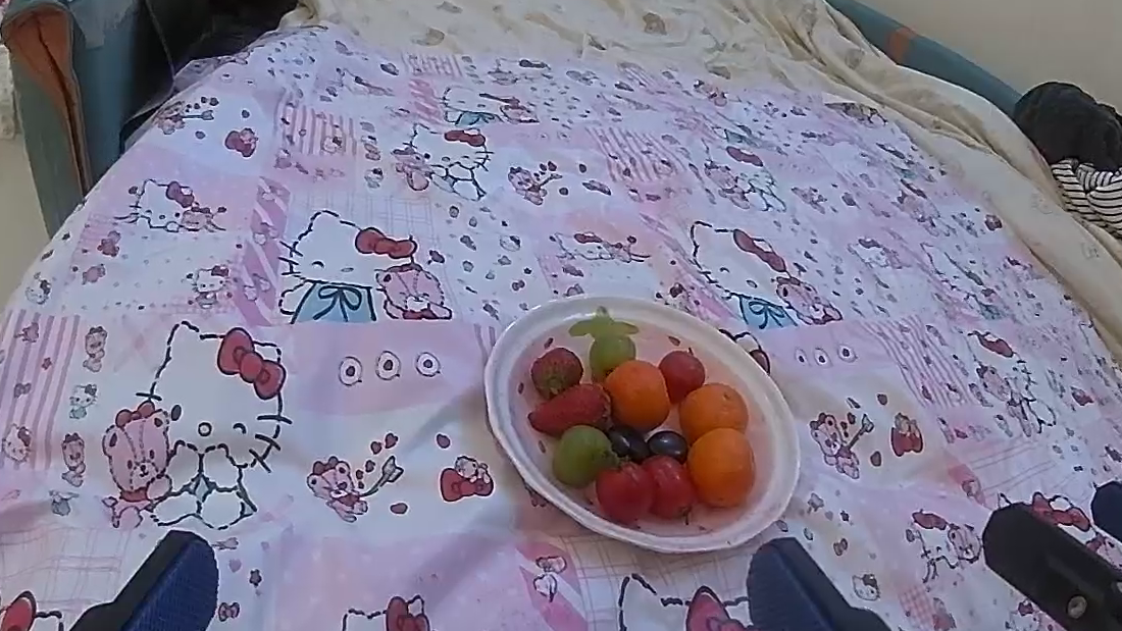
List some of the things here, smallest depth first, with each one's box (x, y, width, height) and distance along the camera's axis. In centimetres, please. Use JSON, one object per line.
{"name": "orange fruit", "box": [685, 428, 71, 80], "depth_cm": 32.4}
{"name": "green fruit", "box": [552, 425, 65, 63], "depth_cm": 32.7}
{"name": "dark purple fruit", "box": [606, 425, 44, 39], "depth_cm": 34.5}
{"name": "dark purple fruit", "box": [645, 430, 43, 31], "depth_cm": 34.7}
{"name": "red strawberry", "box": [528, 382, 83, 55], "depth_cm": 35.1}
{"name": "orange fruit", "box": [603, 359, 67, 74], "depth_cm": 35.7}
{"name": "orange fruit", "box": [678, 382, 71, 60], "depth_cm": 36.0}
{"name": "red strawberry", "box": [530, 347, 53, 53], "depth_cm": 36.6}
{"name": "white plate", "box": [484, 296, 315, 258], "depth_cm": 36.9}
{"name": "green fruit", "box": [588, 333, 48, 48], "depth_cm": 39.5}

